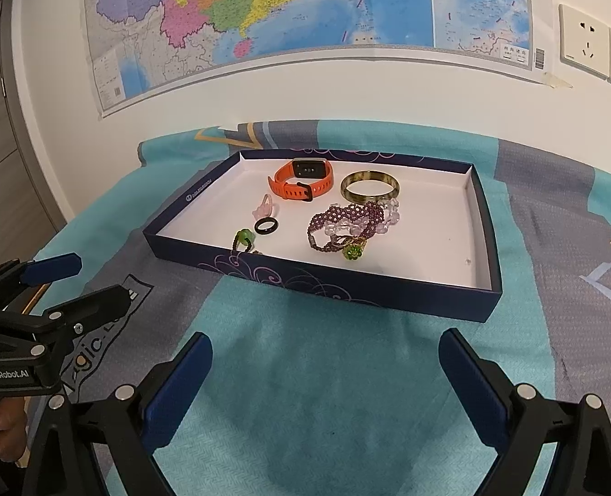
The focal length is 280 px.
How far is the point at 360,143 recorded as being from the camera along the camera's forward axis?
1.192ft

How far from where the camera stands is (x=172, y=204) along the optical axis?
272mm

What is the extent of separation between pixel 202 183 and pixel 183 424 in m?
0.257

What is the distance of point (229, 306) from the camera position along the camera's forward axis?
0.648 feet

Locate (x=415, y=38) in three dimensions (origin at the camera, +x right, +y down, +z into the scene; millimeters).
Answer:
(132, -266, 258)

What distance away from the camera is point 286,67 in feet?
1.144

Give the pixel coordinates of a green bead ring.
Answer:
(244, 238)

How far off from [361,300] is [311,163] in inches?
7.47

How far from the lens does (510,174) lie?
0.291 meters

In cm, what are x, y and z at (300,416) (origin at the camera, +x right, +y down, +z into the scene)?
(-0.4, 9.0, 13.1)

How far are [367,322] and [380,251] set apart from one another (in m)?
0.068

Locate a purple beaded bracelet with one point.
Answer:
[345,222]

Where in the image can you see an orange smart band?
(302,185)

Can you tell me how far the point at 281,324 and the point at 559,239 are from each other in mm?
272

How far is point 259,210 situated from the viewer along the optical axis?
273 mm

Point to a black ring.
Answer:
(266, 227)

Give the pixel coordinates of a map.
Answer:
(304, 1)

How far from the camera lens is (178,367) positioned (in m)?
0.083

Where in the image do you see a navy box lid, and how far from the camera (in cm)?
(332, 283), 17.8 cm

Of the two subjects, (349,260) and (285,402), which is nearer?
(285,402)

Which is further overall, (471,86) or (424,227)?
(471,86)

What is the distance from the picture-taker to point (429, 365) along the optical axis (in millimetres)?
140
